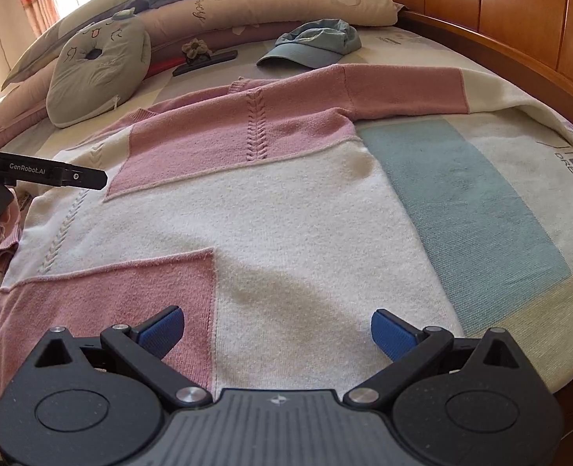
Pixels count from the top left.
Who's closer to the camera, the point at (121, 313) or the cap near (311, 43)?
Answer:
The point at (121, 313) is closest.
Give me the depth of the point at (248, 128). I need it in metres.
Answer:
Around 0.323 m.
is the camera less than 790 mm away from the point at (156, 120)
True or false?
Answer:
true
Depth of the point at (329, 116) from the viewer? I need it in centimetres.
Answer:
Roughly 29.7 cm.
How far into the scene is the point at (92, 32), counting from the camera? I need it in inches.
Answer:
The depth is 20.6 in.
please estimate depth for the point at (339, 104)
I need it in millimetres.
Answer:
Its depth is about 320 mm.
